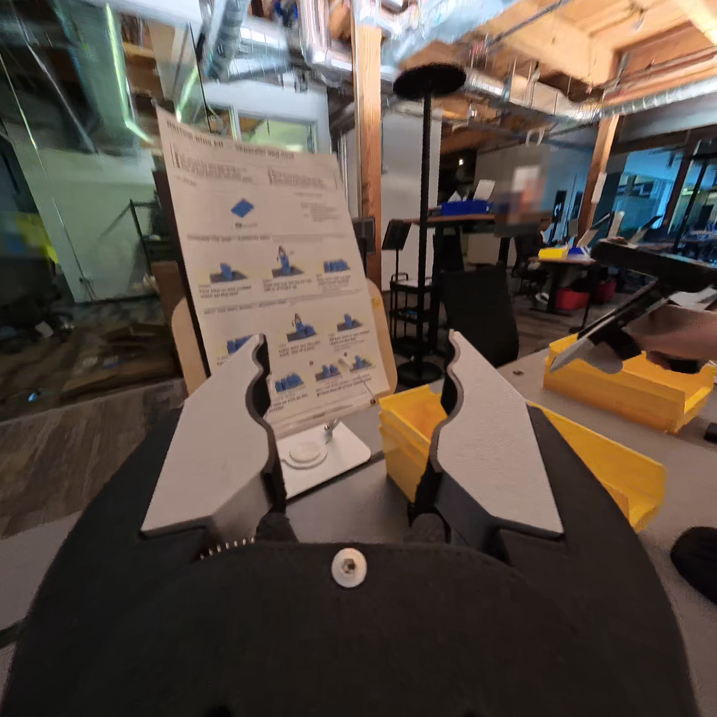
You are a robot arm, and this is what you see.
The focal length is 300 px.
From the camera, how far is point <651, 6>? 11.6 ft
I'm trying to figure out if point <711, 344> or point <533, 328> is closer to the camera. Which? Point <711, 344>
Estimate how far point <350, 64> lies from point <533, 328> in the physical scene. 10.7 ft
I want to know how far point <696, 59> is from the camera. 12.6 ft
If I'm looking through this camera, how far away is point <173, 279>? 7.7 ft
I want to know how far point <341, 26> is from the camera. 9.0 ft
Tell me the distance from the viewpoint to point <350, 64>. 8.8 ft
